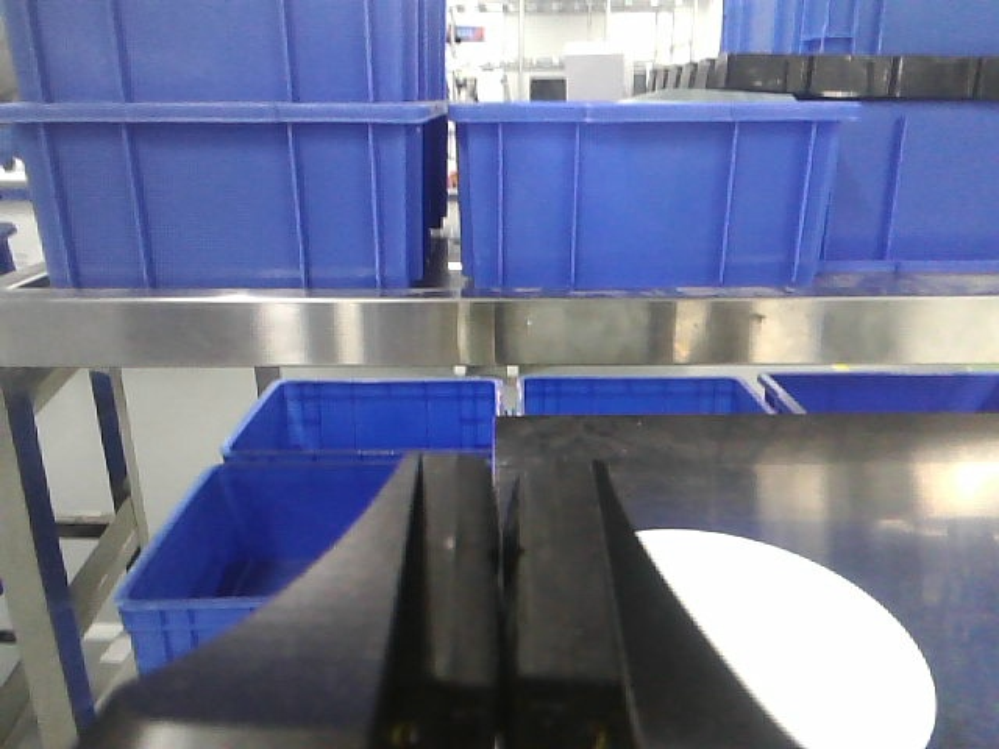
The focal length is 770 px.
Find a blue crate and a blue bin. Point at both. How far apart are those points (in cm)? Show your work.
Blue crate: pixel (661, 194), depth ≈ 68.1 cm
Blue bin: pixel (158, 195), depth ≈ 66.7 cm
Gap across the image ≈ 43.4 cm
Depth gap = 68.1 - 66.7 = 1.4 cm
Total distance = √(gap across the image² + depth gap²) = √(43.4² + 1.4²) = 43.4 cm
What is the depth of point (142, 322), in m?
0.647
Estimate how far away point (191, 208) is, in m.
0.670
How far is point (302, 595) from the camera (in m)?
0.079
